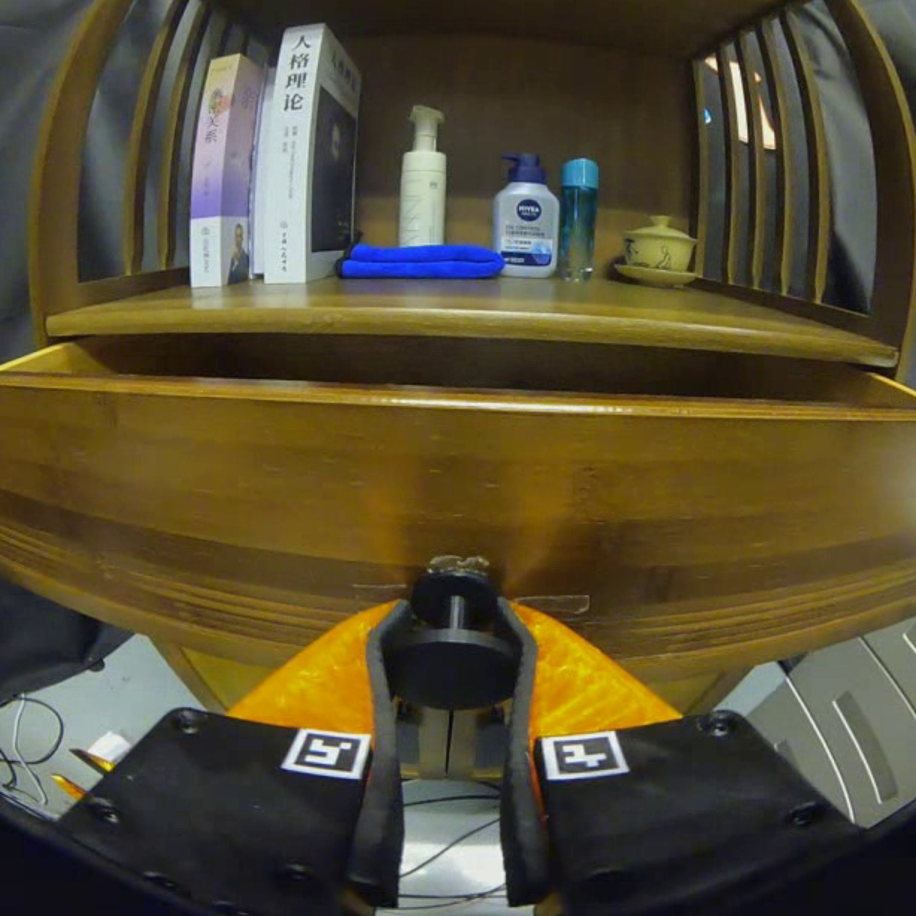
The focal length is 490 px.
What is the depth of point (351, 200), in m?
0.454
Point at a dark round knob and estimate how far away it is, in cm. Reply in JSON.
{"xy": [455, 654], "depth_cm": 9.7}
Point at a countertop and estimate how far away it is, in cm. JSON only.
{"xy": [694, 322], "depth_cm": 22.6}
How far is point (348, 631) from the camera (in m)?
0.109
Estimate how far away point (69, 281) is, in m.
0.227
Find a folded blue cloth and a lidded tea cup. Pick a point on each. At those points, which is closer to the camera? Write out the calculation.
Folded blue cloth: at (419, 261), depth ≈ 38.8 cm
Lidded tea cup: at (658, 249), depth ≈ 43.3 cm
Comparison: 38.8 < 43.3
Closer to the camera: folded blue cloth
